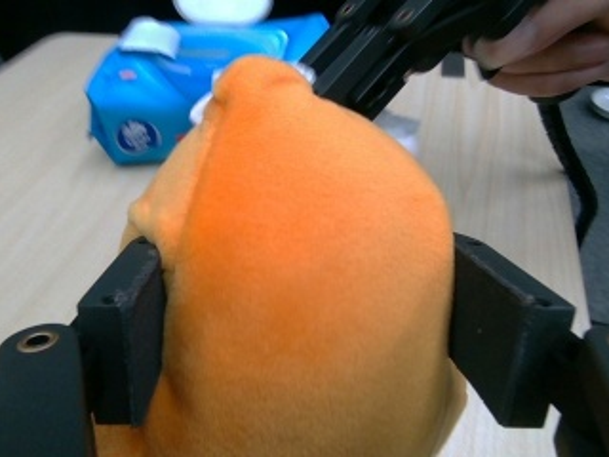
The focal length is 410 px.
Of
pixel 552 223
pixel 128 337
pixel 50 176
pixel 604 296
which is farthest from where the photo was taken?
pixel 604 296

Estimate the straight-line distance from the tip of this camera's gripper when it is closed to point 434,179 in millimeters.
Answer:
223

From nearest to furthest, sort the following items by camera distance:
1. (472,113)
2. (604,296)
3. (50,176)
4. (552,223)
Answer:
1. (552,223)
2. (50,176)
3. (472,113)
4. (604,296)

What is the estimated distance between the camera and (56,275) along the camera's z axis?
26.1 centimetres

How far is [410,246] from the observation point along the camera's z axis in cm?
8.4

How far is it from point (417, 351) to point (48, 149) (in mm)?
387

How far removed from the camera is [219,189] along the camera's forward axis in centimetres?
8.3

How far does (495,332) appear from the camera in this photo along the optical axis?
7.7 cm

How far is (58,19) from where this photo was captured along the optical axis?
3.330 ft

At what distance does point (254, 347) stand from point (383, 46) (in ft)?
0.347

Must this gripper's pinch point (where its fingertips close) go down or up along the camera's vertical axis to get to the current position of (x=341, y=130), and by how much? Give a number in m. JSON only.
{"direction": "up", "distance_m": 0.028}

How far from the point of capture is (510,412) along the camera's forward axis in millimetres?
75

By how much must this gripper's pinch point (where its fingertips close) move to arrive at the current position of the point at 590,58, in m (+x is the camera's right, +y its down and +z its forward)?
(0.119, -0.078, 0.067)

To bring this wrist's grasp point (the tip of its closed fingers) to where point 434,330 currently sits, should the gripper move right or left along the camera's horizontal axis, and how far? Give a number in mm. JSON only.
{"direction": "right", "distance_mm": 27}

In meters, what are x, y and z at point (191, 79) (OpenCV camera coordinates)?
(-0.083, -0.110, 0.297)

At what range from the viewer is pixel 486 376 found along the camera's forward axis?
8.0 centimetres

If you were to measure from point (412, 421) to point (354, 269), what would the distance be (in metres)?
0.035

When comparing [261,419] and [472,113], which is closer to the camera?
[261,419]

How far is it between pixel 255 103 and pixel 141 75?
25.2 centimetres

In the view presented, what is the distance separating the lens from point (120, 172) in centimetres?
33.1

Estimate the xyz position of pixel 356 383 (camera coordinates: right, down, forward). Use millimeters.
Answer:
(9, 29, 77)

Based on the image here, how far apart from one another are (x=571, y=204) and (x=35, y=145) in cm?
43.9

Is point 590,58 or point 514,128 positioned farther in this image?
point 514,128

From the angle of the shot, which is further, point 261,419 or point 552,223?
point 552,223

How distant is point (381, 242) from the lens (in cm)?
8.2

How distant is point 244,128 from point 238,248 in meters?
0.025

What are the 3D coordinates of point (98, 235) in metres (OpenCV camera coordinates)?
(-0.149, 0.005, 0.284)
